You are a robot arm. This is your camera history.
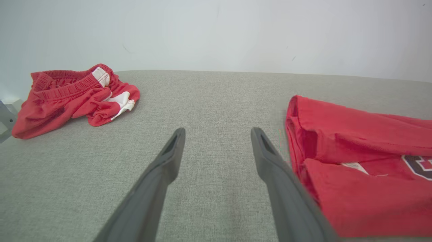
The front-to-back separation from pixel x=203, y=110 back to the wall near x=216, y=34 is 26.1 cm.
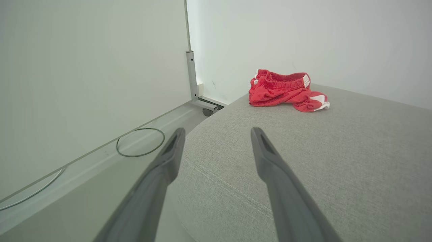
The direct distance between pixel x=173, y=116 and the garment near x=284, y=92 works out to 78.4 cm.
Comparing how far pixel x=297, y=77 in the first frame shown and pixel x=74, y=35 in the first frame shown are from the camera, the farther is pixel x=74, y=35 in the first frame shown.
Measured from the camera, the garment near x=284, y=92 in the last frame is 38.2 cm away.
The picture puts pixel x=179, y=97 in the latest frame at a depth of 96.3 cm.
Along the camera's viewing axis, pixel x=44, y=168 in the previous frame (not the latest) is 18.9 cm out.
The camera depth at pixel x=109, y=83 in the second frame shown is 65.0 cm.
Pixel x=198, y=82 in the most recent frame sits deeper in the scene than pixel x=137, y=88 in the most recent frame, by 32.3 cm.
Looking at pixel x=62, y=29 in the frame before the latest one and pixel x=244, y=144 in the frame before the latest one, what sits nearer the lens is pixel x=244, y=144 in the frame before the latest one.
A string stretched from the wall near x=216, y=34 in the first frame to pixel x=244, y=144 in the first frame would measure 45.7 cm.
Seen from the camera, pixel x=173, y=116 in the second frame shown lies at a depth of 103.7 cm.
